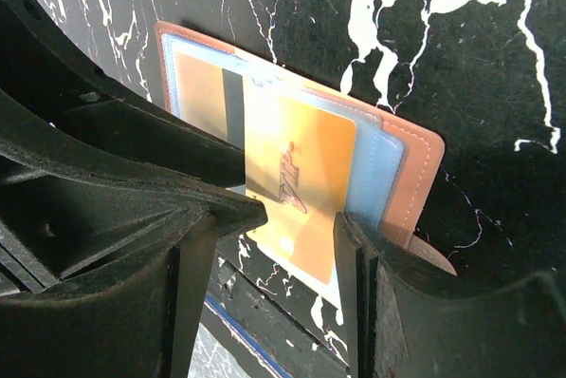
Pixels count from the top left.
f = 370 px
Query: tool tip to the yellow-orange card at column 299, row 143, distance please
I need it in m.
Result: 0.031 m.
